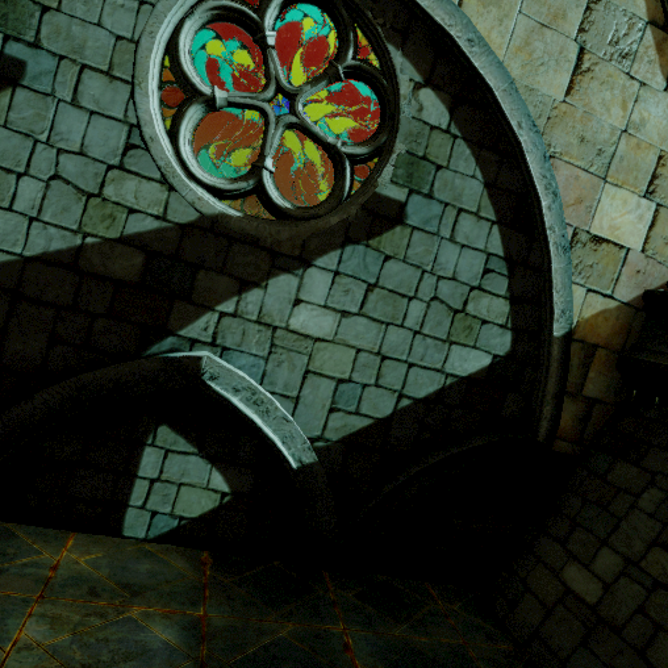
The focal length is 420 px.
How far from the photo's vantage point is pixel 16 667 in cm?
300

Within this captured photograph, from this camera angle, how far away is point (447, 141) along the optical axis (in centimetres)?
498

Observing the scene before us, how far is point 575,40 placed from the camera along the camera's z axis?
5126 millimetres

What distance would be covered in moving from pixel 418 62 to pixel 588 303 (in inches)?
148

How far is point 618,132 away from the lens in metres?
5.49

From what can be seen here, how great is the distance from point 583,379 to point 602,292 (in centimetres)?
119

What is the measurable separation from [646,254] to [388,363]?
3.90 m

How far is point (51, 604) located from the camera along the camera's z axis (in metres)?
3.56

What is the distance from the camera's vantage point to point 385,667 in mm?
4154

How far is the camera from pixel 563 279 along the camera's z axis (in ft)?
18.3

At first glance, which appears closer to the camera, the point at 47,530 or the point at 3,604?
the point at 3,604

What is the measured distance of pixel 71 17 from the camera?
3760 millimetres

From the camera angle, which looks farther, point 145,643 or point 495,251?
point 495,251

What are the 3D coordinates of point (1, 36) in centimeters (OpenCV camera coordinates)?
(-314, -282, 364)

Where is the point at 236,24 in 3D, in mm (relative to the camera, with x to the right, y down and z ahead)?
(-1057, -3337, 4274)

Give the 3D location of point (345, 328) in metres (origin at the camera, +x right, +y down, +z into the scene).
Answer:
(0.12, -0.09, 5.00)

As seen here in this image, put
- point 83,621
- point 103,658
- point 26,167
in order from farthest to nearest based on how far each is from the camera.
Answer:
point 26,167, point 83,621, point 103,658

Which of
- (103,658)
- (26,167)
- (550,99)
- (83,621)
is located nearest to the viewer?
(103,658)

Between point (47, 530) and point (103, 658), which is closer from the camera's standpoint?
point (103, 658)

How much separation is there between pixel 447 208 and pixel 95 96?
402 cm

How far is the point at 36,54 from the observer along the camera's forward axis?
373cm

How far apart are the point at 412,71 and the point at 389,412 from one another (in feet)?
13.2

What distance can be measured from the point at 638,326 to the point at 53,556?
7511 millimetres
